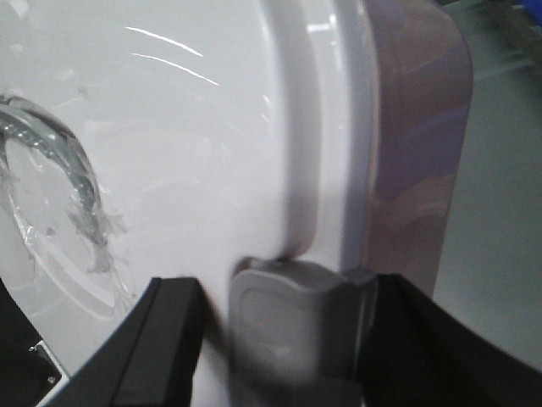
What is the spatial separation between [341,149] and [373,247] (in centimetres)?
2.8

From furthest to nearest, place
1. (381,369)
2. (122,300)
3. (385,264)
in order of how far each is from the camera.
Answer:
(122,300) → (385,264) → (381,369)

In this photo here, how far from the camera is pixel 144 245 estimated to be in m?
0.129

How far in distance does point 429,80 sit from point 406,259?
0.049 metres

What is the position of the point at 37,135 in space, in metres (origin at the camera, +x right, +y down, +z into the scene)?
(-0.085, -0.020, 0.153)

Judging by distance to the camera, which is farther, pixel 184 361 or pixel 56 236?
pixel 56 236

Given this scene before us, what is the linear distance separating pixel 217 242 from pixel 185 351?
0.028 meters

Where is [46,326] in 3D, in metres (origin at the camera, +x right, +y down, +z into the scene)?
(-0.148, 0.091, 0.278)

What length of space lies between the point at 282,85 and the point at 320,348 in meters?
0.054

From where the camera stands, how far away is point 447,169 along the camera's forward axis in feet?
0.393

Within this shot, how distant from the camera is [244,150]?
9.4cm

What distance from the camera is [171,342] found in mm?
83

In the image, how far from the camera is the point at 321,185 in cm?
9.2

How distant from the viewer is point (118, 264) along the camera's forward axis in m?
0.155

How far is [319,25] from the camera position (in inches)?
3.26

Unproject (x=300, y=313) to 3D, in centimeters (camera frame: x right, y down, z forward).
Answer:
(0.6, 2.5, 8.5)

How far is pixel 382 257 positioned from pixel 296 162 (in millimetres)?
38

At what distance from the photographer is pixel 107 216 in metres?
0.144

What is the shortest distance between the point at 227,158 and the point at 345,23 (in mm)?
39

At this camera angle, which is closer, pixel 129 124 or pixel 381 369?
pixel 381 369

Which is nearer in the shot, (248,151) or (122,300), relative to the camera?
(248,151)

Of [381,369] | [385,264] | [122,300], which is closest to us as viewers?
[381,369]

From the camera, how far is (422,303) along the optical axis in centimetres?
9.1
